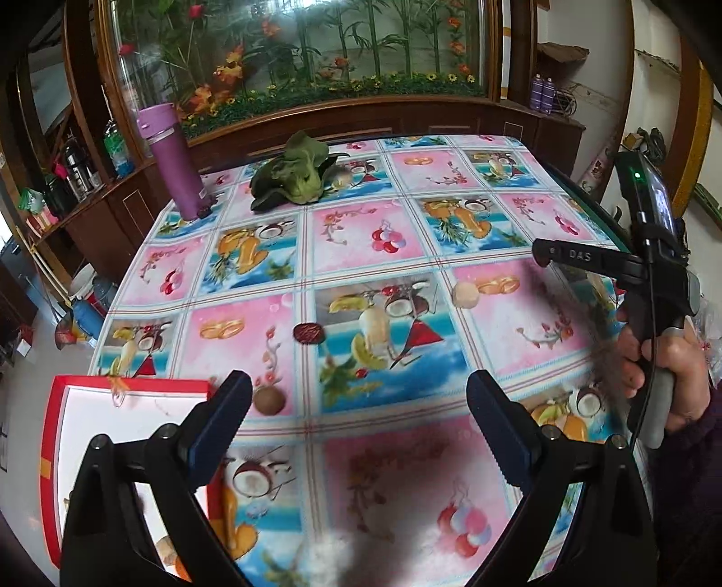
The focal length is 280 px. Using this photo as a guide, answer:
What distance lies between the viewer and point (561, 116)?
96.3 cm

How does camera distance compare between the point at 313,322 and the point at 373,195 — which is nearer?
the point at 313,322

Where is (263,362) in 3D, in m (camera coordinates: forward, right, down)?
(0.233, -0.084, 0.058)

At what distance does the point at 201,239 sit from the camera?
36.6 centimetres

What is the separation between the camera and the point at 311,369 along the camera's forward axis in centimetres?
22.6

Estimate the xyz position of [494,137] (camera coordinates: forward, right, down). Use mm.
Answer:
(495, 310, -363)

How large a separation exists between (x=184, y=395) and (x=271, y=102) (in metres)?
1.250

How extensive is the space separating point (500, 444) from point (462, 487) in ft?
0.387

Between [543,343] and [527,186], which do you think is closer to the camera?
[543,343]

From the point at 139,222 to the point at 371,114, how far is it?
125.6 centimetres

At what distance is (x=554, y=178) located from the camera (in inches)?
16.74

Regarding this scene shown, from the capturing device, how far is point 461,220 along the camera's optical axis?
339 mm

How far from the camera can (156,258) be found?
13.79 inches

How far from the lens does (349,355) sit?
0.232 meters

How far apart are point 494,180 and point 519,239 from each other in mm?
165

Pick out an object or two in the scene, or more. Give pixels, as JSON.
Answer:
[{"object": "red tray", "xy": [53, 408]}]

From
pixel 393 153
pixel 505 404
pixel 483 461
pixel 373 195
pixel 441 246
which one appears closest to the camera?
pixel 505 404

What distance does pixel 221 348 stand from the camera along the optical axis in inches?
9.63
